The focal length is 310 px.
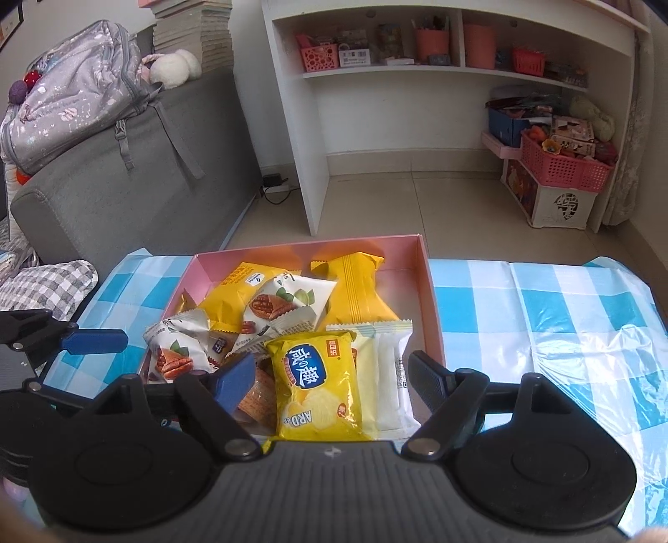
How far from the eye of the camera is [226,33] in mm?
739

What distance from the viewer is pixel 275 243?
939mm

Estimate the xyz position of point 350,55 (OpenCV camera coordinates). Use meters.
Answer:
(0.059, -0.696, 0.758)

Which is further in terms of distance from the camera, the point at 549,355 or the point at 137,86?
the point at 137,86

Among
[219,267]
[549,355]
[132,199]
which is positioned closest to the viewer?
[549,355]

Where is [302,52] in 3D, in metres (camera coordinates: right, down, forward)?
(-0.082, -0.682, 0.726)

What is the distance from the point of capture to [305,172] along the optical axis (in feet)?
2.70

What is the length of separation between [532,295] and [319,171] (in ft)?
2.88

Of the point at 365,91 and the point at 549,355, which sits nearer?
the point at 549,355

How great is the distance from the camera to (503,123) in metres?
0.83

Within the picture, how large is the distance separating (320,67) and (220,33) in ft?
1.18

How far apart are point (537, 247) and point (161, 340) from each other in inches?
37.43

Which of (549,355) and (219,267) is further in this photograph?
(219,267)

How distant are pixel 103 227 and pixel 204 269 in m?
0.29

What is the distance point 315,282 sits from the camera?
0.797ft

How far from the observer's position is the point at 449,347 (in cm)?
25.6

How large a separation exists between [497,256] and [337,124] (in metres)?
0.73

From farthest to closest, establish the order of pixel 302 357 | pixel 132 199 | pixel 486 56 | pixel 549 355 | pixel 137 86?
pixel 486 56
pixel 132 199
pixel 137 86
pixel 549 355
pixel 302 357

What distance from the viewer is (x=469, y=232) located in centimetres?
86.4

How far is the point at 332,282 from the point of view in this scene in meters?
0.25

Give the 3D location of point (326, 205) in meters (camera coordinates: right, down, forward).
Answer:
(-0.015, -0.271, 1.051)

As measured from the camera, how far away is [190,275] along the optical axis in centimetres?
32.5

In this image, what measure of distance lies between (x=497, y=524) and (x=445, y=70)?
99.3cm
